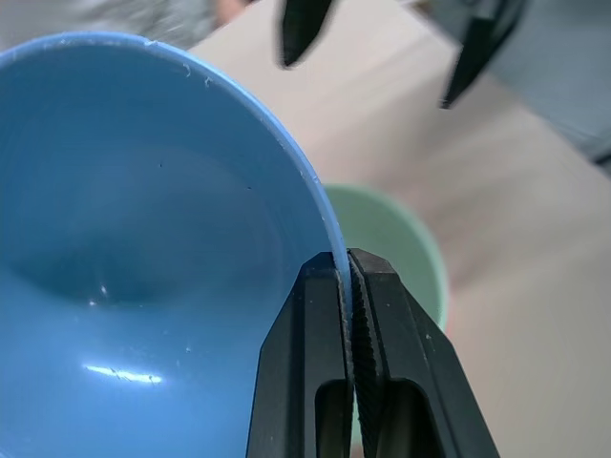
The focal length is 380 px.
Say how far the surface at (201, 435) is from the surface at (515, 252). Give it in cm. Tell me briefly.
Looks like 18.0 cm.
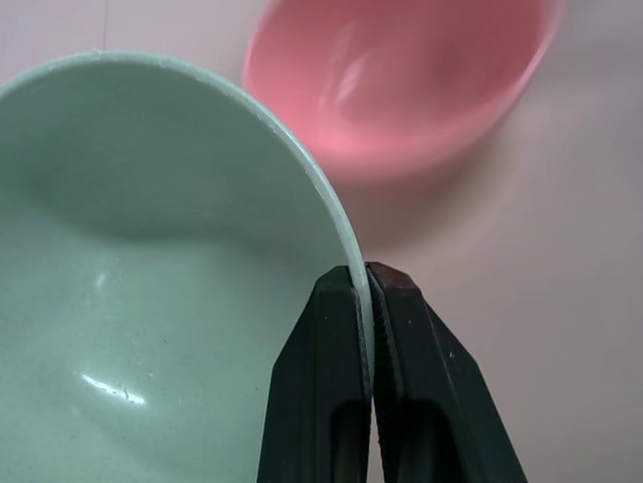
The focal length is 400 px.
Say how far the surface at (405, 279) is from the surface at (196, 374). Give it in cm. Tell me briefly.
Looks like 8.4 cm.
